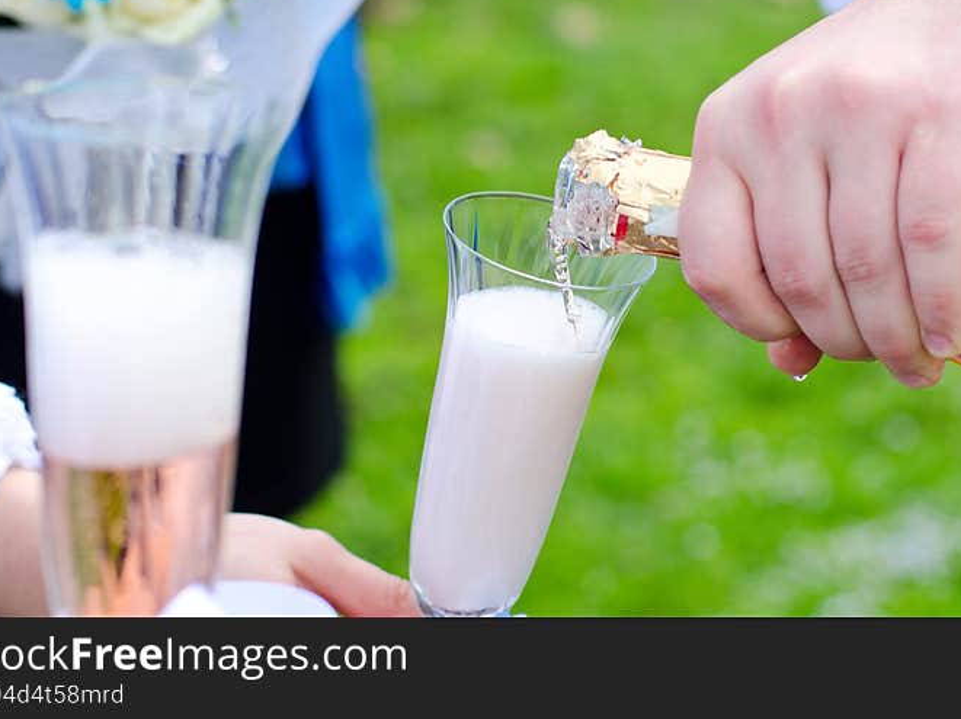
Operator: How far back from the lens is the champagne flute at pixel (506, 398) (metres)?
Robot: 0.654
